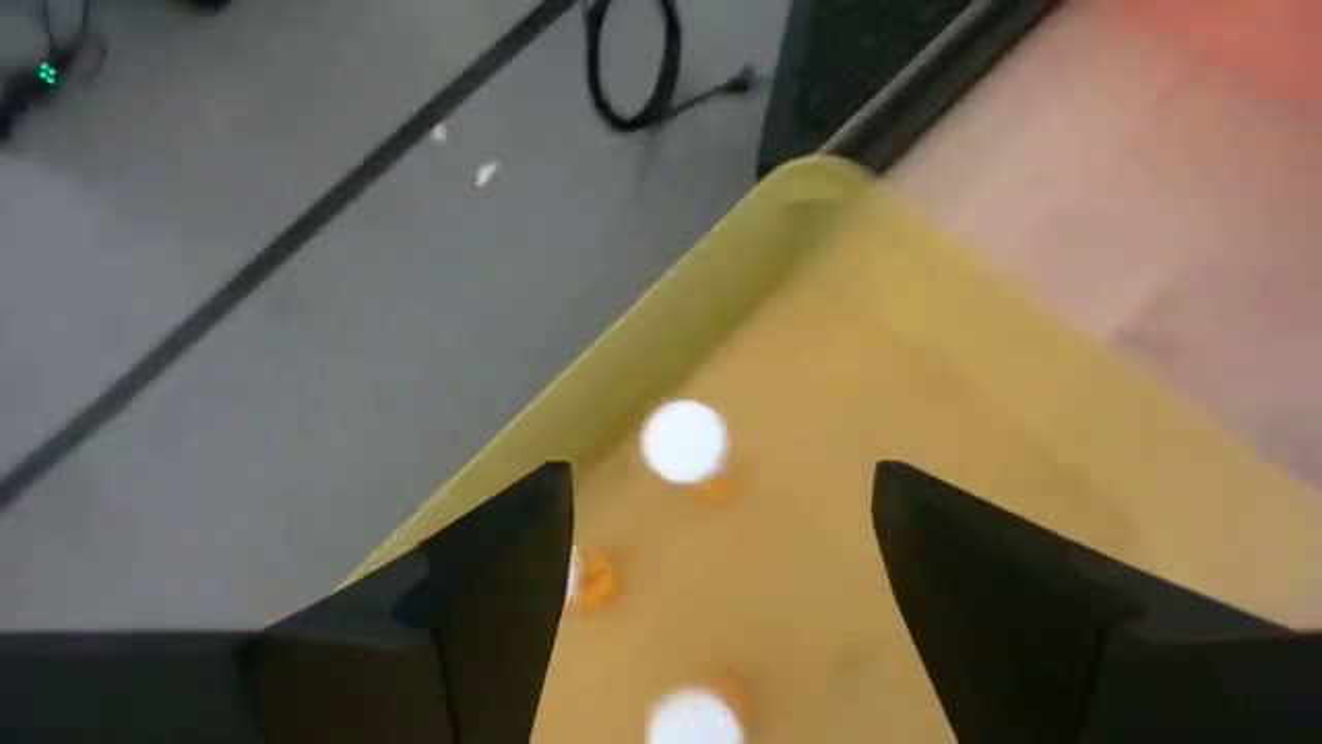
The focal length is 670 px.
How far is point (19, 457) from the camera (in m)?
1.397
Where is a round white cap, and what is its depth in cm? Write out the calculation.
Pixel: (686, 441)
Edge pixels: (641, 443), (728, 443)
Span in the image = 728 − 641 = 87 px
Actual span ≈ 2.6 cm
Distance = focal length × actual span / span in the image = 670 × 2.6 / 87 = 20.0 cm
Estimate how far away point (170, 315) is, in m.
1.430
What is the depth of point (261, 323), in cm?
137.2
